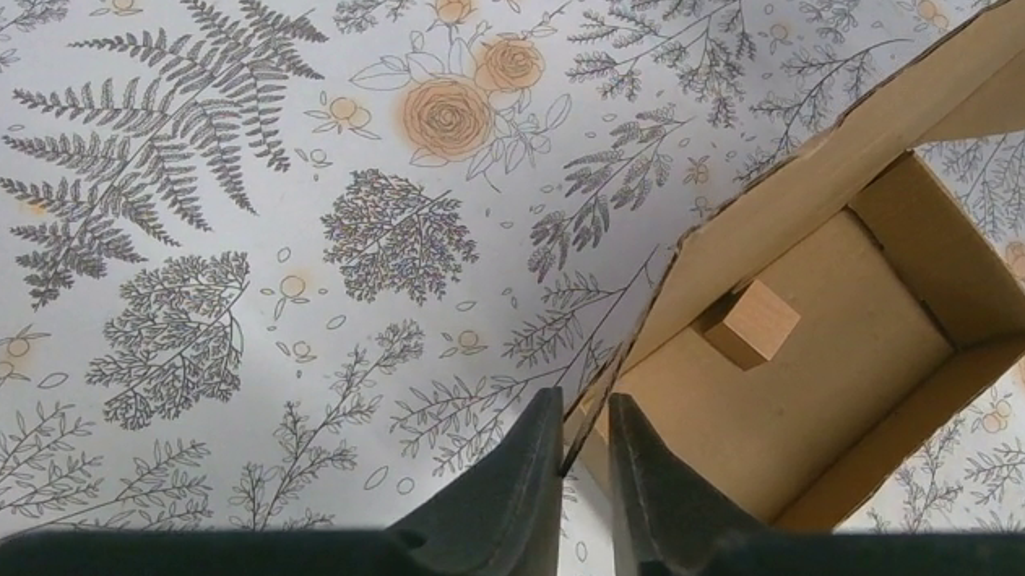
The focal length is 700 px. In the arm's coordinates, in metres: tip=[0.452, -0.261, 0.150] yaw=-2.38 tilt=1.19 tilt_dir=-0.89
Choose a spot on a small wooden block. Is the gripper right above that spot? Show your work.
Small wooden block: pixel (751, 325)
Spot straight below the gripper: (523, 465)
Offset right in the image ≈ 0.084 m
Offset up in the image ≈ 0.054 m
Image right, in the arm's axes = (cos(yaw), sin(yaw)) = (cos(-2.38), sin(-2.38)) = (-0.724, -0.690)
Image up, in the arm's axes = (-sin(yaw), cos(yaw)) = (0.690, -0.724)
Move = offset right × image right + offset up × image up = 0.084 × (-0.724, -0.690) + 0.054 × (0.690, -0.724) = (-0.024, -0.097) m
Target = tip + move = (0.452, -0.261) + (-0.024, -0.097) = (0.428, -0.358) m
Distance to move = √((-0.024)² + (-0.097)²) = 0.100 m
Lined up (within 0.02 m)? 0.100 ≥ 0.02, so no
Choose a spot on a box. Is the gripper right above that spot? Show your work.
Box: pixel (847, 234)
Spot straight below the gripper: (523, 465)
Offset right in the image ≈ 0.145 m
Offset up in the image ≈ 0.108 m
Image right, in the arm's axes = (cos(yaw), sin(yaw)) = (cos(-2.38), sin(-2.38)) = (-0.724, -0.690)
Image up, in the arm's axes = (-sin(yaw), cos(yaw)) = (0.690, -0.724)
Move = offset right × image right + offset up × image up = 0.145 × (-0.724, -0.690) + 0.108 × (0.690, -0.724) = (-0.030, -0.178) m
Target = tip + move = (0.452, -0.261) + (-0.030, -0.178) = (0.422, -0.439) m
Distance to move = √((-0.030)² + (-0.178)²) = 0.181 m
Lined up (within 0.02 m)? 0.181 ≥ 0.02, so no
